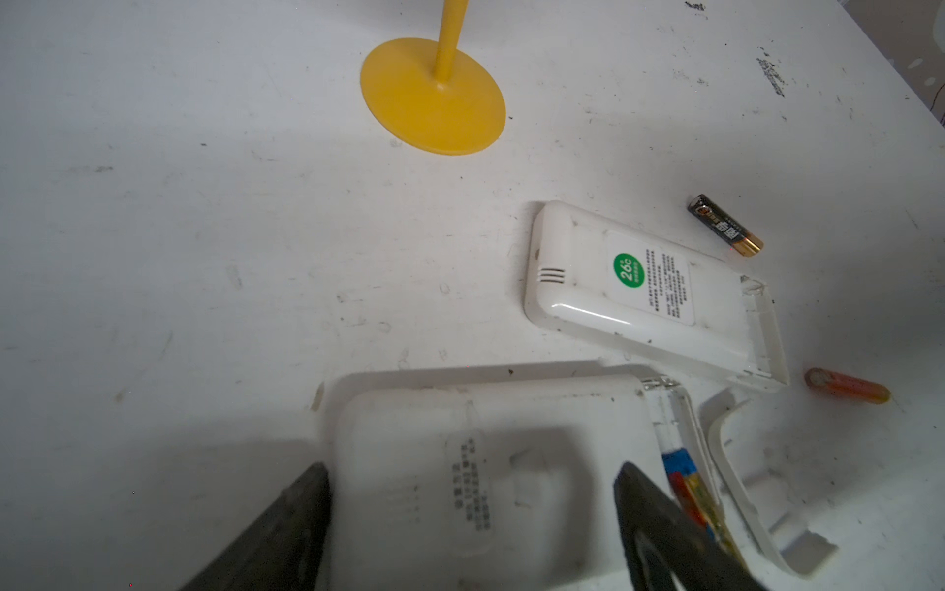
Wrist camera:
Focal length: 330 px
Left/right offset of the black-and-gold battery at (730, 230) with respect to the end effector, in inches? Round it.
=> 6 inches to the right to line up with the black-and-gold battery at (730, 230).
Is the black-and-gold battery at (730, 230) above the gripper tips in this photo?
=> Yes.
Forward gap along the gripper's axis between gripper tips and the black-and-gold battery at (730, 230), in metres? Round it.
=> That'd be 0.12 metres.
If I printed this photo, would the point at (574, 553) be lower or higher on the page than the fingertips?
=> The point at (574, 553) is lower in the photo.
